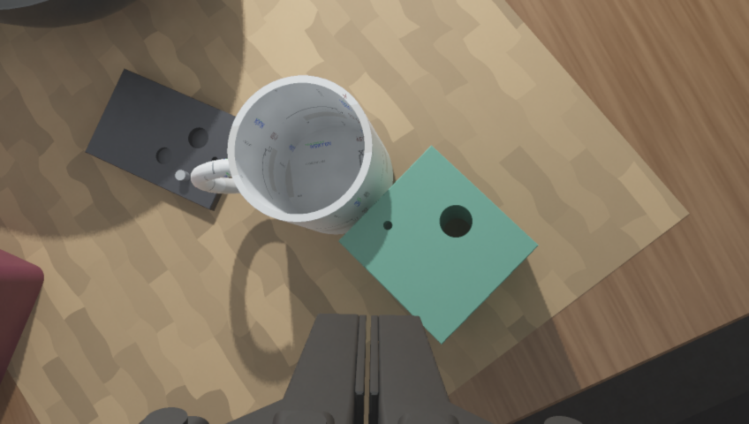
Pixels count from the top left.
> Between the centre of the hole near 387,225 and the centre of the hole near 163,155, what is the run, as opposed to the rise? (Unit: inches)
7 inches
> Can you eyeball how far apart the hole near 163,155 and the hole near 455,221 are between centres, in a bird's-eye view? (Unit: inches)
8 inches
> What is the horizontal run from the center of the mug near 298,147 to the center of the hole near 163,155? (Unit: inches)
5 inches
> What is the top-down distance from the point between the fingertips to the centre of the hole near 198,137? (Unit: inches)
8 inches
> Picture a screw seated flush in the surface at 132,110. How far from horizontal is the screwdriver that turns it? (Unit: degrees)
90°
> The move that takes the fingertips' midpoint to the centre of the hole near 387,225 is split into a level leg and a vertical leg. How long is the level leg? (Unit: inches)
2 inches
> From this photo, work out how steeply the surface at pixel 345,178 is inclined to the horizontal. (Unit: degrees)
0°
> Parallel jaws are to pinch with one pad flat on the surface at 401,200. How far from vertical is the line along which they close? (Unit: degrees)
0°
